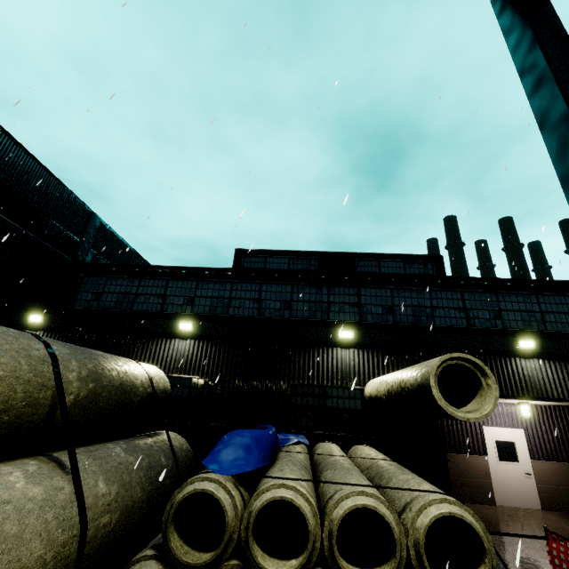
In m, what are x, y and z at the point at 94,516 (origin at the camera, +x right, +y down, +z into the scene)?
(-2.61, 3.19, 3.91)

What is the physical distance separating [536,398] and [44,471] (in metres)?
12.2

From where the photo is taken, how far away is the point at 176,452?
6945mm

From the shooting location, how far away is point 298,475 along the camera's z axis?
468cm

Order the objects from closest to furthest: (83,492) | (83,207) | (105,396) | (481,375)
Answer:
1. (83,492)
2. (481,375)
3. (105,396)
4. (83,207)

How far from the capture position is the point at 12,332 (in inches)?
167

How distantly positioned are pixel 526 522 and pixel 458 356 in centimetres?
814

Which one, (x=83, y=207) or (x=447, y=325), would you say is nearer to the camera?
(x=447, y=325)

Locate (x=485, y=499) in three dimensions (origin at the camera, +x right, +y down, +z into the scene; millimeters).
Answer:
(7039, 7506, 9945)

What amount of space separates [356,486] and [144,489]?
382 cm

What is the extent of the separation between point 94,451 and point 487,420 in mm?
12750

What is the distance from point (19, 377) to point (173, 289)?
25.9 ft

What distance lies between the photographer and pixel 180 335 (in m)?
10.7

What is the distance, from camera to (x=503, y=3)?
1935 mm

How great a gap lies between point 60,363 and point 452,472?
12550mm

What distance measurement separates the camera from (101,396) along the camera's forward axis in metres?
5.41

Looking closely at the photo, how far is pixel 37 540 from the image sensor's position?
122 inches

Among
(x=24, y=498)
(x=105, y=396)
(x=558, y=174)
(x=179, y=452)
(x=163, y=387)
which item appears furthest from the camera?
(x=163, y=387)

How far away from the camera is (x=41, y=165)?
17.1 m

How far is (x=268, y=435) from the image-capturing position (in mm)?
5473

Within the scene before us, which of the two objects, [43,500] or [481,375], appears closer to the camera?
[43,500]

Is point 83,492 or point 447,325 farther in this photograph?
point 447,325

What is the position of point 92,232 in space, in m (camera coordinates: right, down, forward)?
(-14.34, -3.89, 21.30)
